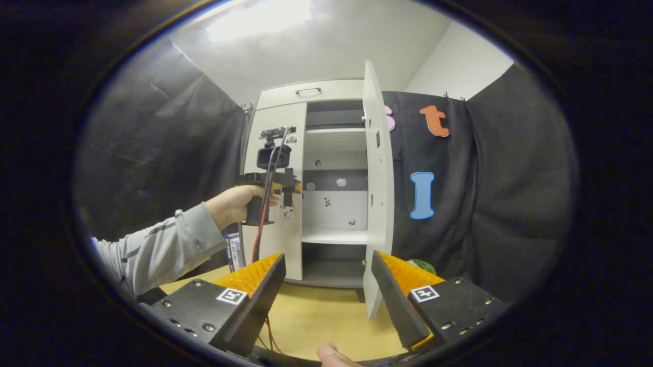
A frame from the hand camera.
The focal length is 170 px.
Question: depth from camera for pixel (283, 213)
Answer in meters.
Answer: That's 0.520 meters.

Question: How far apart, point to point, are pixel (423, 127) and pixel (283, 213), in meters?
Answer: roughly 0.987 meters

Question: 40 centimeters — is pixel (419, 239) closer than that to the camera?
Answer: nope

